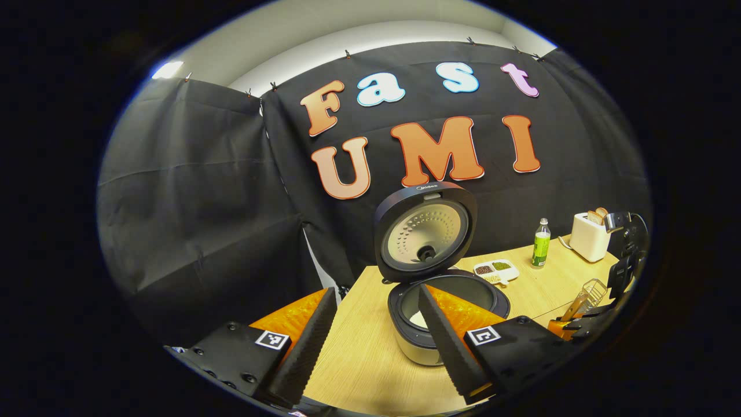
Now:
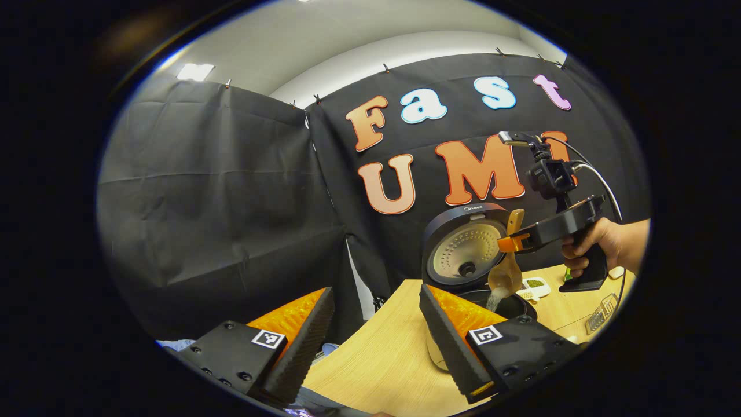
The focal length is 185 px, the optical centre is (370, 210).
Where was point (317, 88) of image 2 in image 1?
[276, 77]
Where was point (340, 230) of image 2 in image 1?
[296, 219]
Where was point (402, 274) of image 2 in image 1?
[364, 261]
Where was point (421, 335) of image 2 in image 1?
[388, 326]
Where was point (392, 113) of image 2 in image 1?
[348, 97]
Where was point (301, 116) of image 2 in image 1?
[255, 104]
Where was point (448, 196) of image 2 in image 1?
[405, 178]
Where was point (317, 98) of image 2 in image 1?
[273, 86]
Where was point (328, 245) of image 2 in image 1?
[285, 235]
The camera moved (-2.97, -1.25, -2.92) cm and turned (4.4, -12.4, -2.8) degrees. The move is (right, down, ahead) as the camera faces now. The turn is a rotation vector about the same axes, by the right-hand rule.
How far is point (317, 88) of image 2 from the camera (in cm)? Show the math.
Same point in image 1: (276, 77)
Lens distortion: too large to triangulate
Depth ≈ 115.1 cm
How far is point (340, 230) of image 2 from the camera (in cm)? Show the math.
Same point in image 1: (296, 219)
Lens distortion: small
Without the rotation = (296, 219) rotated by (-4.4, 12.4, 2.8) degrees = (338, 230)
Shift in x = 338 - 340 = -2 px, too small to triangulate
Depth ≈ 114.9 cm
